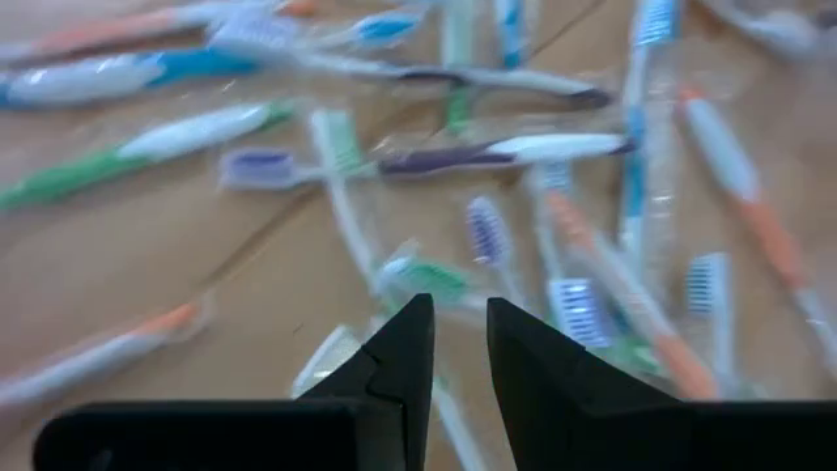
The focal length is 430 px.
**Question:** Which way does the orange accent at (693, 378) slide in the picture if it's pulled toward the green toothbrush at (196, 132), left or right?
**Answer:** left

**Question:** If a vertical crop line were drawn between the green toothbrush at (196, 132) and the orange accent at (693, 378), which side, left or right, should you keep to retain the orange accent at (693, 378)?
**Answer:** right

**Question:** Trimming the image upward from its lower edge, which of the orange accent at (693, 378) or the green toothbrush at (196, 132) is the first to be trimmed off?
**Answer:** the orange accent

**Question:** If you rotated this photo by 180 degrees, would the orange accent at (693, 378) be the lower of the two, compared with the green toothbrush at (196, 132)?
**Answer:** no

